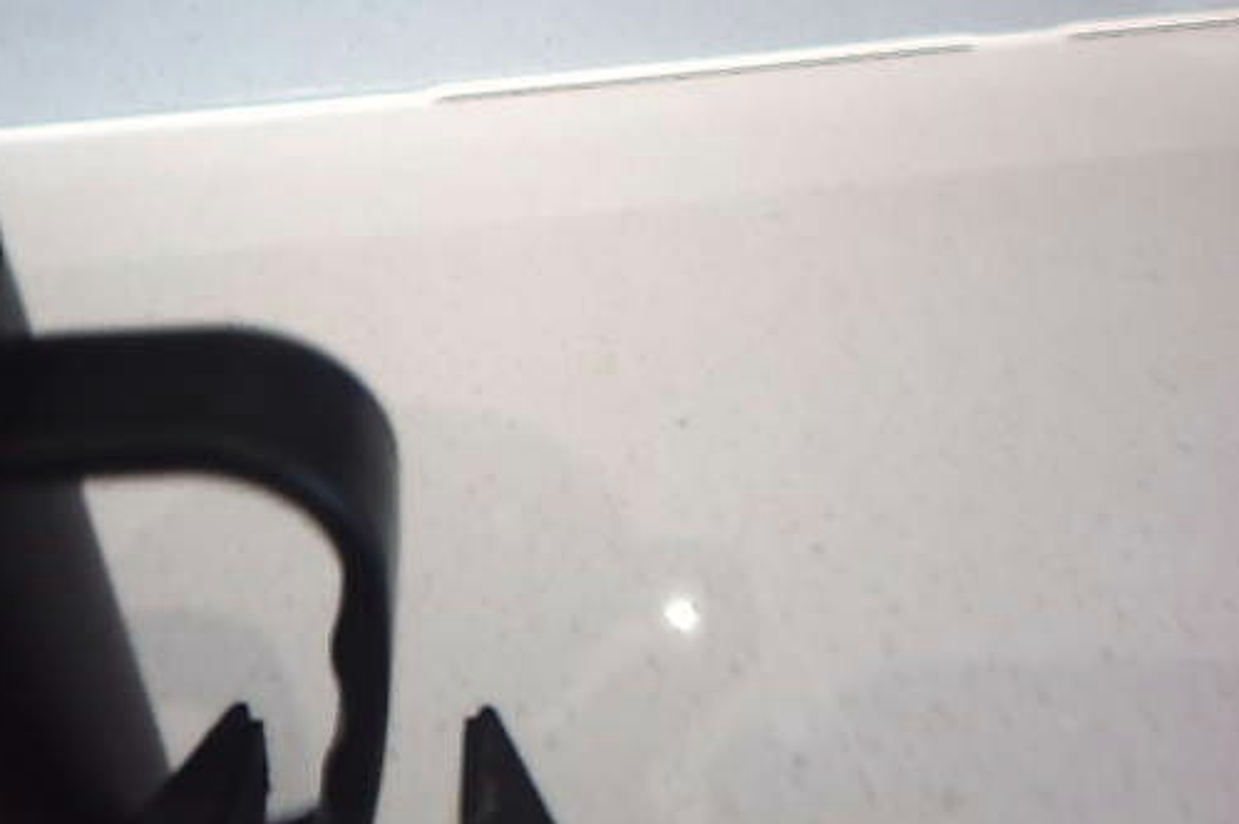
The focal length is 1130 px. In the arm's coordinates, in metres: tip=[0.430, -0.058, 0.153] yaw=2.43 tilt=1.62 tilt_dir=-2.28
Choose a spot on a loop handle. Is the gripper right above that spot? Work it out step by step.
Loop handle: at (351, 487)
Where the gripper would land: (370, 751)
Gap right in the picture ≈ 0.002 m
Gap up in the picture ≈ -0.001 m
Picture right, in the arm's axes = (cos(yaw), sin(yaw)) = (cos(2.43), sin(2.43)) = (-0.757, 0.653)
Picture up, in the arm's axes = (-sin(yaw), cos(yaw)) = (-0.653, -0.757)
Move = gap right × picture right + gap up × picture up = 0.002 × (-0.757, 0.653) + (-0.001) × (-0.653, -0.757) = (-0.001, 0.002) m
New position = tip + move = (0.430, -0.058) + (-0.001, 0.002) = (0.429, -0.056) m
Distance to move = √((-0.001)² + 0.002²) = 0.002 m
Lined up (within 0.02 m)? 0.002 < 0.02, so yes
